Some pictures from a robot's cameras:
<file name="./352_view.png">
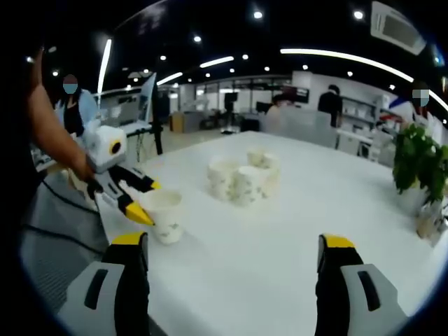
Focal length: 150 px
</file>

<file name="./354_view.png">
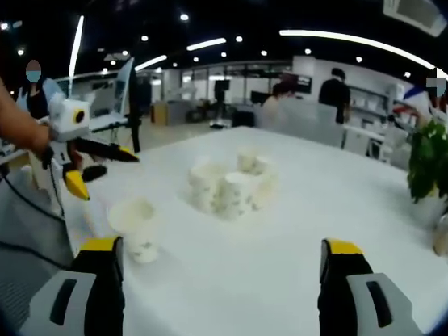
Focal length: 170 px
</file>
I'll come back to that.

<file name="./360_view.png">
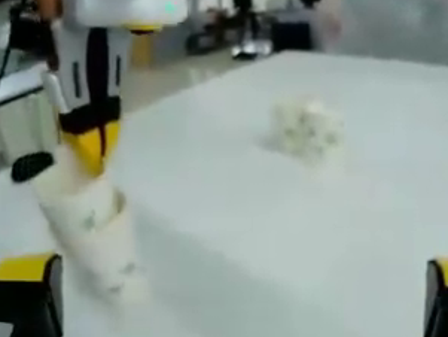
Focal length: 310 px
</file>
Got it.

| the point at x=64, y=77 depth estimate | 20 cm |
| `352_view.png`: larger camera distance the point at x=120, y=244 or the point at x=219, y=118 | The point at x=219, y=118 |
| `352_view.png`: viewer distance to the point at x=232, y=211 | 33 cm |
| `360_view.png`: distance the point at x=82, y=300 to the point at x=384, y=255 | 31 cm |
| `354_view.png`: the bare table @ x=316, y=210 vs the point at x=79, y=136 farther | The bare table @ x=316, y=210 |
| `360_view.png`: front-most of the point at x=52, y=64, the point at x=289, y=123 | The point at x=52, y=64 |
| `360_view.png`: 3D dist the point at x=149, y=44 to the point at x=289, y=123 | 530 cm |
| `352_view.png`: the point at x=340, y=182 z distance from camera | 44 cm |
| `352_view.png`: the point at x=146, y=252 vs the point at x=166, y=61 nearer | The point at x=146, y=252 |
